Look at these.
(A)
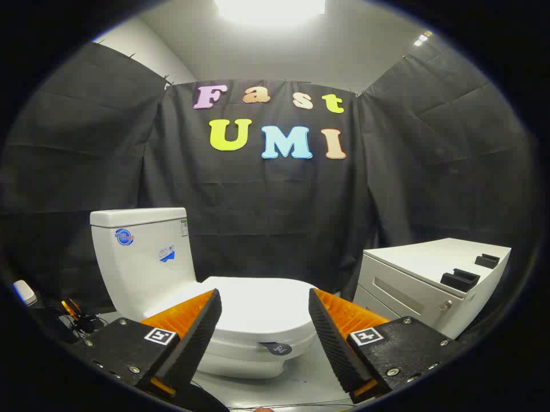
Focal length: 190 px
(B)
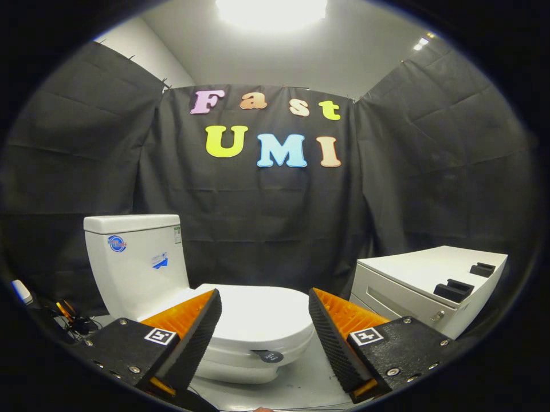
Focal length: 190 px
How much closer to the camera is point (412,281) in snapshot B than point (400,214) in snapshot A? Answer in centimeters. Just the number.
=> 65.2
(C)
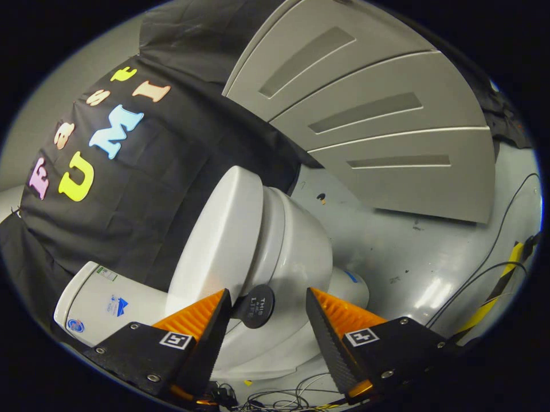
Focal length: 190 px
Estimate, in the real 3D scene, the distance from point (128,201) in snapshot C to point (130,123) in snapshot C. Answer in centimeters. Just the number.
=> 54.9
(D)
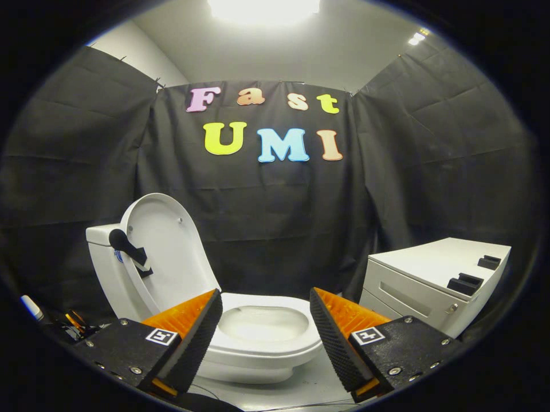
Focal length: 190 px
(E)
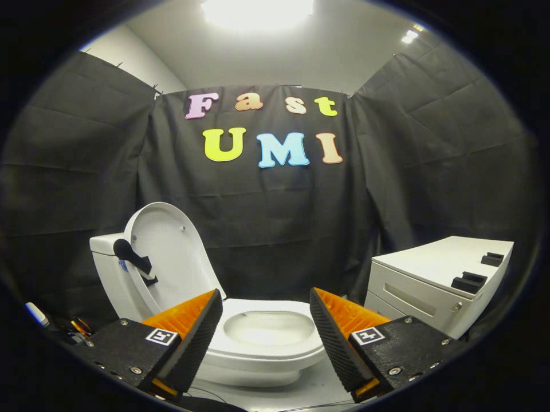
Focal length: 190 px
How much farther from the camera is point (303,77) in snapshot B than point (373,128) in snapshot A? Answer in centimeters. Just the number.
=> 22.5
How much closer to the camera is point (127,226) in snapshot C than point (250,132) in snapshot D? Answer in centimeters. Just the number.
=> 38.8
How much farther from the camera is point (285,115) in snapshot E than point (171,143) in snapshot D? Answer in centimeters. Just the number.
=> 18.0
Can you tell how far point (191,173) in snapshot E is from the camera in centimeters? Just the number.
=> 111.5
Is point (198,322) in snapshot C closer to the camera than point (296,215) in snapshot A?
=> yes
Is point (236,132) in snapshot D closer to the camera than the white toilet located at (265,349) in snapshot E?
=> no
